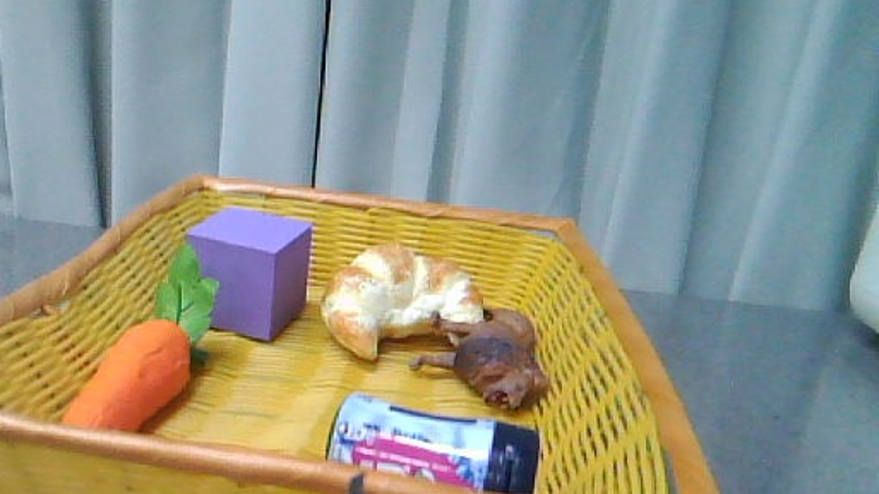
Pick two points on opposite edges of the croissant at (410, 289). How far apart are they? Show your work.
Actual size ~ 9.3 cm
Edges: (324, 321), (462, 270)
Size in pixels = sqrt((462 - 324)**2 + (321 - 270)**2) = 147 px
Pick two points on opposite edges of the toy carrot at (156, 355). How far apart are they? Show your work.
Actual size ~ 3.9 cm
Edges: (124, 332), (188, 379)
Size in pixels = sqrt((188 - 124)**2 + (379 - 332)**2) = 79 px
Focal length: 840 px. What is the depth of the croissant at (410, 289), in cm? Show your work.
Distance from the camera = focal length * actual size / size in pixels = 840 * 9.3 / 147 = 53.1 cm
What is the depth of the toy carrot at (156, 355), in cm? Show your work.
Distance from the camera = focal length * actual size / size in pixels = 840 * 3.9 / 79 = 41.5 cm
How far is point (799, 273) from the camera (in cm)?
73.0
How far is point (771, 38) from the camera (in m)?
0.677
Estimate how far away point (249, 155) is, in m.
0.758
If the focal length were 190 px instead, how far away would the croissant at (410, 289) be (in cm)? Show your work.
Distance from the camera = focal length * actual size / size in pixels = 190 * 9.3 / 147 = 12.0 cm
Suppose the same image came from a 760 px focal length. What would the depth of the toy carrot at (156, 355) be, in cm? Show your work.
Distance from the camera = focal length * actual size / size in pixels = 760 * 3.9 / 79 = 37.5 cm
